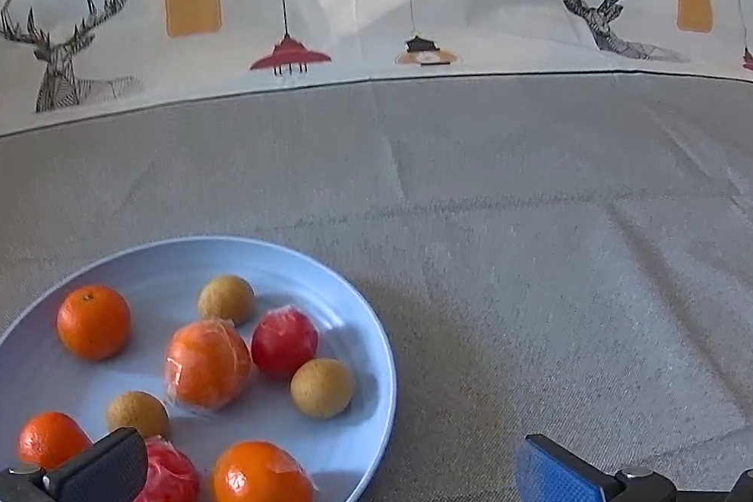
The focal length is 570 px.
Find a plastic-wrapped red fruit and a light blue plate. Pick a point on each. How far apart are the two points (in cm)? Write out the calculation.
Plastic-wrapped red fruit: pixel (284, 342), depth ≈ 25.3 cm
Light blue plate: pixel (26, 377), depth ≈ 26.0 cm
Gap in the image plane ≈ 13.5 cm
Depth gap = 26.0 − 25.3 = 0.7 cm
Total distance = √(gap in the image plane² + depth gap²) = √(13.5² + 0.7²) = 13.5 cm
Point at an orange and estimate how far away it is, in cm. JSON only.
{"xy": [259, 487], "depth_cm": 19.5}
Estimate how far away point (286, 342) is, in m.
0.253
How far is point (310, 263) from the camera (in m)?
0.287
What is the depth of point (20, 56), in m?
0.547
